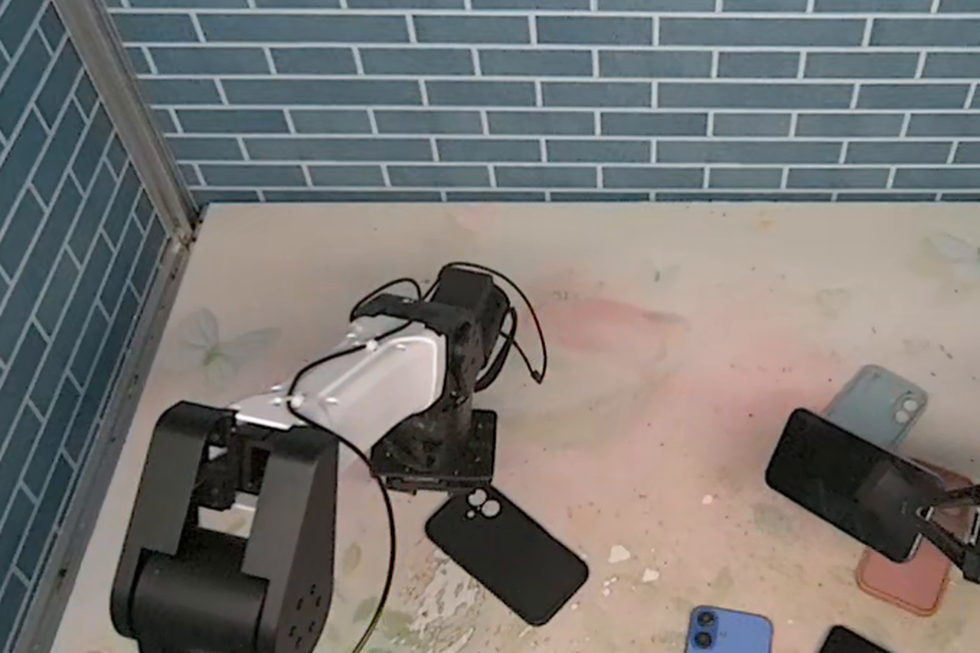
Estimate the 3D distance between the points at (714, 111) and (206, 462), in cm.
75.0
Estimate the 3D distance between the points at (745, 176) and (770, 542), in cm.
45.1
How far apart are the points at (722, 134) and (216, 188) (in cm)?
59.8
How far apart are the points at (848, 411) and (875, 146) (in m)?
0.321
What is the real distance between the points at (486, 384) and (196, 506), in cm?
33.8
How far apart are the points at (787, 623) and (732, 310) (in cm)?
35.0
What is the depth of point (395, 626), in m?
0.919
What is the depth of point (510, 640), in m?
0.913
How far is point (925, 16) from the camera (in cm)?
107.7
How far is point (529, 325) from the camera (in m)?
0.892
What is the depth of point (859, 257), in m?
1.210
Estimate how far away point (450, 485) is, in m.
0.887
